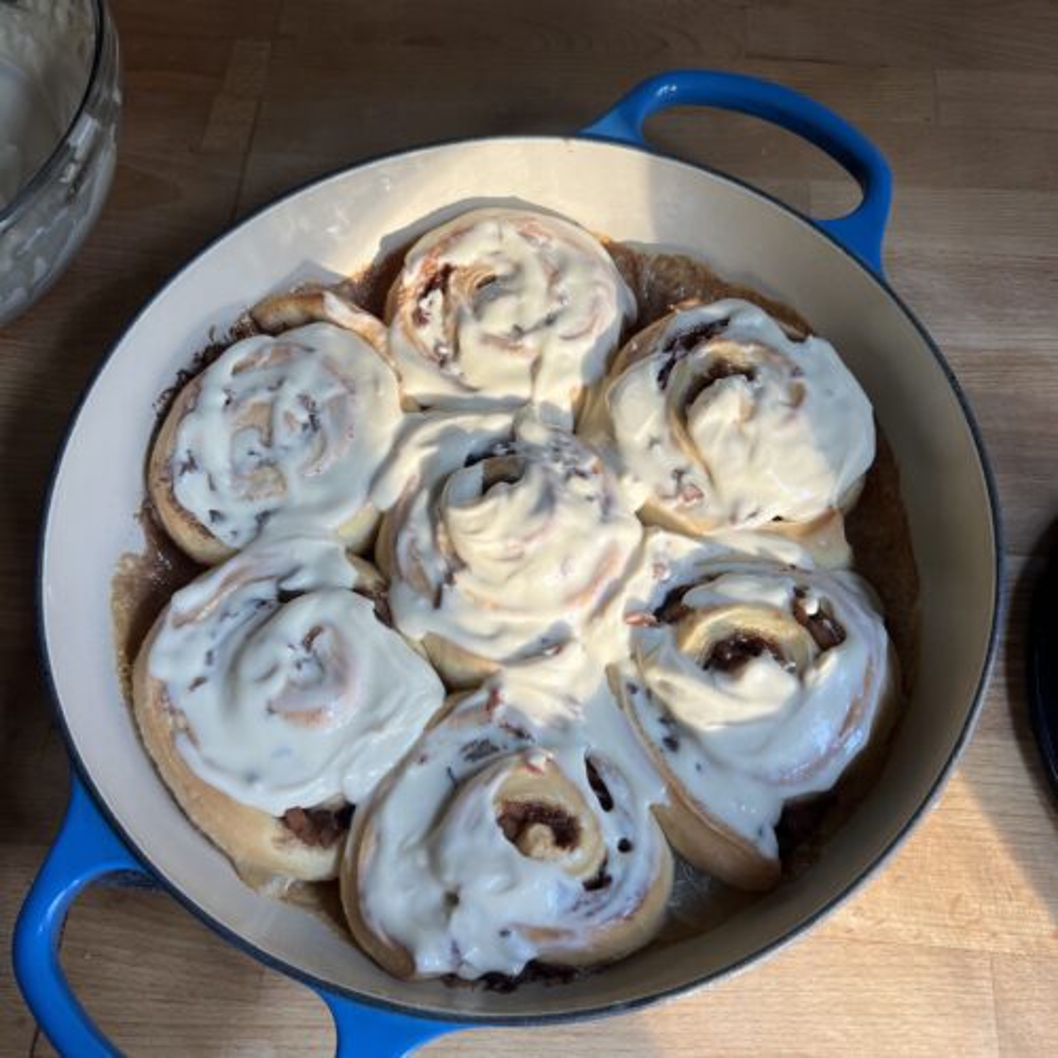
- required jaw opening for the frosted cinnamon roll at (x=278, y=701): 91mm
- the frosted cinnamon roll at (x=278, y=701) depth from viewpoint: 560mm
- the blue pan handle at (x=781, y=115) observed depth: 636mm
